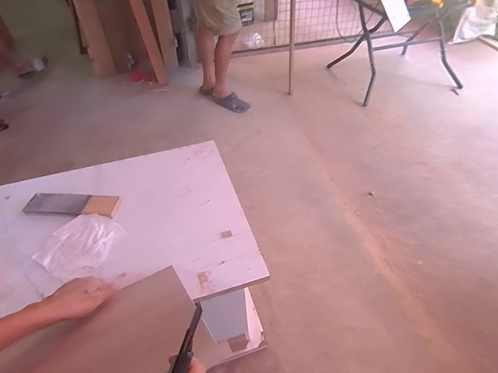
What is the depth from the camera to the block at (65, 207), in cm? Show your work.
Edges: (28, 202), (118, 207)
Actual size across the view ~ 24.1 cm
Apparent size = sqrt((118 - 28)**2 + (207 - 202)**2) = 90 px
Focal length ~ 320 px
Distance = focal length * actual size / apparent size = 320 * 24.1 / 90 = 85.7 cm
